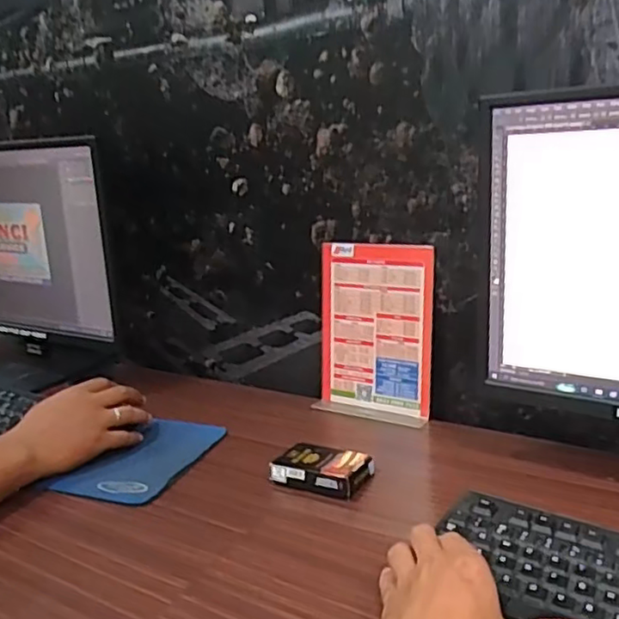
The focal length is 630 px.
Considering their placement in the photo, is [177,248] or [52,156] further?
[177,248]

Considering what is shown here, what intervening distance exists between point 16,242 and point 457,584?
33.04 inches

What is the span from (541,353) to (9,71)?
0.99 meters

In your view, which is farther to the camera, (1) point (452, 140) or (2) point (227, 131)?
(2) point (227, 131)

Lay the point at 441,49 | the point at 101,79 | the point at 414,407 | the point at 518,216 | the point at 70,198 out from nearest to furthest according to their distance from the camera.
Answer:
the point at 518,216
the point at 441,49
the point at 414,407
the point at 70,198
the point at 101,79

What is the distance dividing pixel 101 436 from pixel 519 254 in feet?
1.58

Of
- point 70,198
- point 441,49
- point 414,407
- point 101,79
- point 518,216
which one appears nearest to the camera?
point 518,216

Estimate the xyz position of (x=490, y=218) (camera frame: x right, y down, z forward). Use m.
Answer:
(0.171, -0.086, 0.597)

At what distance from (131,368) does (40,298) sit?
19.5cm

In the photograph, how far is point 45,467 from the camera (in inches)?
25.81

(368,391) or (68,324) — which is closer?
(368,391)

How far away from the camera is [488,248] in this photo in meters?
0.61

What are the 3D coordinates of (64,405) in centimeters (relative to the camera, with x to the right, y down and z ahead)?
(-26.6, 10.4, 68.6)

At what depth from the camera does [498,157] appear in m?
0.58

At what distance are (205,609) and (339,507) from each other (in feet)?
0.54

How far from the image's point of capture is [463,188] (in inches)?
27.98

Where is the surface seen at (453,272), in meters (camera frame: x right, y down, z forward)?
(0.169, -0.044, 0.742)

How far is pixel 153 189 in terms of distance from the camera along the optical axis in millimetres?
978

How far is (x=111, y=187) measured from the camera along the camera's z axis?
101.0cm

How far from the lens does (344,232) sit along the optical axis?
80.5 centimetres

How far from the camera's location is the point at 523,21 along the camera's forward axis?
0.64 meters

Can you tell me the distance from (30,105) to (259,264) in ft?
1.74

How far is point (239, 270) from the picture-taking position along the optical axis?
920 millimetres
